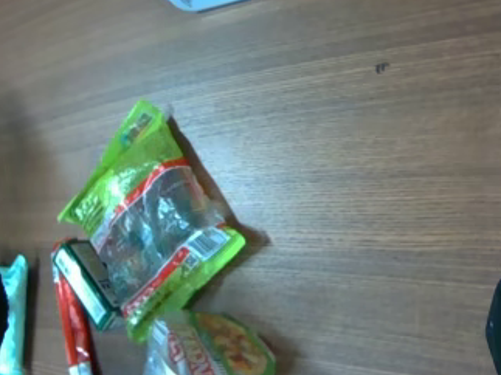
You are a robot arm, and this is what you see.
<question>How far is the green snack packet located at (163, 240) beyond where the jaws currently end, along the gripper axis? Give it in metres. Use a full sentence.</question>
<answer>In the gripper's forward direction, the gap from the tips to the green snack packet located at (163, 240) measures 0.267 metres.</answer>
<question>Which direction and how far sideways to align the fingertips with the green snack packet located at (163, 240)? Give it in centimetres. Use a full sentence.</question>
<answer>Lining my fingers up with the green snack packet located at (163, 240) takes a sideways move of 7.1 centimetres to the left.</answer>
